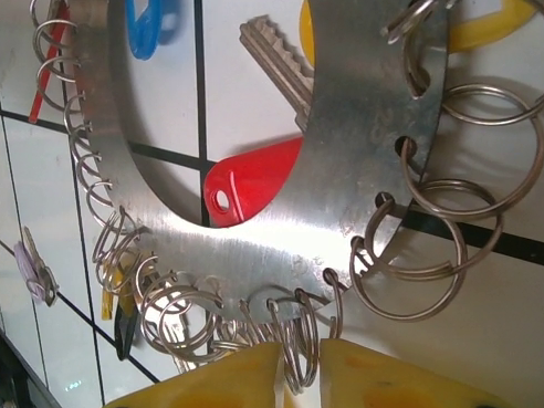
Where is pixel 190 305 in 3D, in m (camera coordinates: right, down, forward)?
(-0.027, 0.034, 0.146)

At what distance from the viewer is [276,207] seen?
10.4 cm

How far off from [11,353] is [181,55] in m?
0.369

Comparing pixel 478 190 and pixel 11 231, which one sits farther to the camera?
pixel 11 231

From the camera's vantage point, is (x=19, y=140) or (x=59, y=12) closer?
(x=59, y=12)

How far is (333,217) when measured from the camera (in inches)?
3.68

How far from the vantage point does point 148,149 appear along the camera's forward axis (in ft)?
0.498

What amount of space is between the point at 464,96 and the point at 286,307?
63 millimetres

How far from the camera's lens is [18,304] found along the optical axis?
1.104 feet

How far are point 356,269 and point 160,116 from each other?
85 mm

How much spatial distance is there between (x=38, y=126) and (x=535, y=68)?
22.8 cm

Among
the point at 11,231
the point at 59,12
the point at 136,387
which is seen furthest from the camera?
the point at 11,231

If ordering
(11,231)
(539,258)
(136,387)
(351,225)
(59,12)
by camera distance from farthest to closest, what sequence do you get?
(11,231), (136,387), (59,12), (351,225), (539,258)

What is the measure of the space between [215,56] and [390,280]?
74 mm

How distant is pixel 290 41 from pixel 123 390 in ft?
0.629

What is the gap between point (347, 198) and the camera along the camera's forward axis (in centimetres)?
9.0

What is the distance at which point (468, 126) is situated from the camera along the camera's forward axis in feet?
0.243

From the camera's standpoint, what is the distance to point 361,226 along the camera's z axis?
8.9 centimetres

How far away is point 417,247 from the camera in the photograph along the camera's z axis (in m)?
0.086

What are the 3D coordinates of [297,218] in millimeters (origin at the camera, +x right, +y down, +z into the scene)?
(6, 3, 100)

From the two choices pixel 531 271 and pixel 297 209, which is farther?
pixel 297 209

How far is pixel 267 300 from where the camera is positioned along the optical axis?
0.113 metres

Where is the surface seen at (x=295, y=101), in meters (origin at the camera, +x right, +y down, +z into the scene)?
(0.006, -0.024, 0.100)
